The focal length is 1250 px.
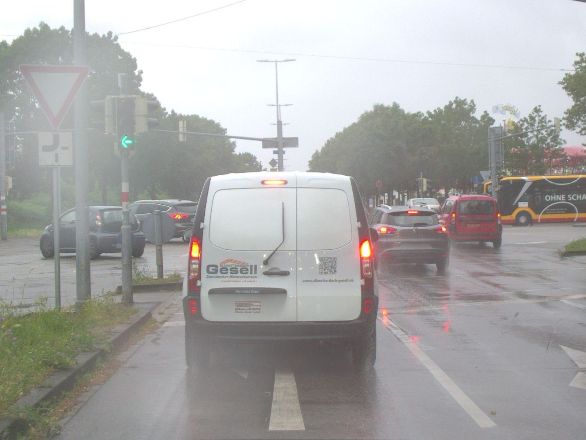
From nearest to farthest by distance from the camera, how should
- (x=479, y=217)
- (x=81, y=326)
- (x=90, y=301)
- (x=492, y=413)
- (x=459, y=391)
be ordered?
(x=492, y=413)
(x=459, y=391)
(x=81, y=326)
(x=90, y=301)
(x=479, y=217)

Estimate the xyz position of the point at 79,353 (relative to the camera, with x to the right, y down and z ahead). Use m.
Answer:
(-1.74, 1.08, 10.23)

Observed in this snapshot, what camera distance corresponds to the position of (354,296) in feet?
35.0

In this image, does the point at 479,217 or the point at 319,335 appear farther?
the point at 479,217

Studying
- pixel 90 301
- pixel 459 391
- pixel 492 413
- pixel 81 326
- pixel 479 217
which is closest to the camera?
pixel 492 413

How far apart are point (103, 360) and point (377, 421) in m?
3.31

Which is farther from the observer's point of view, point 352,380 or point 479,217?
point 479,217

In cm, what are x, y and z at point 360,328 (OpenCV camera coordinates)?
(58, 92, 1067)

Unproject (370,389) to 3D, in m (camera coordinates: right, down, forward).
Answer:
(0.64, 1.39, 10.40)

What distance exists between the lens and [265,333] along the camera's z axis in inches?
414

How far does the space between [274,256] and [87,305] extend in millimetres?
4366

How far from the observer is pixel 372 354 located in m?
10.7

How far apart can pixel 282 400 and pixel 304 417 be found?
139 centimetres

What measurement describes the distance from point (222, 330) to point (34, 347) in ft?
6.27

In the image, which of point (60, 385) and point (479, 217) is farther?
point (479, 217)

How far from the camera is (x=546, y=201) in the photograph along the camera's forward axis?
3148 inches

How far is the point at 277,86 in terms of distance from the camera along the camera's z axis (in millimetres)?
10629

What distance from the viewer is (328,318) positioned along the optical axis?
34.9 ft

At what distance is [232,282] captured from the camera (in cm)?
1064

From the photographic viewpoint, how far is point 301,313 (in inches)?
418

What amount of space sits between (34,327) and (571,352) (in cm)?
544

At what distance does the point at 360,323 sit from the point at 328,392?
642 millimetres

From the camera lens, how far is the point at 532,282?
23.5 metres
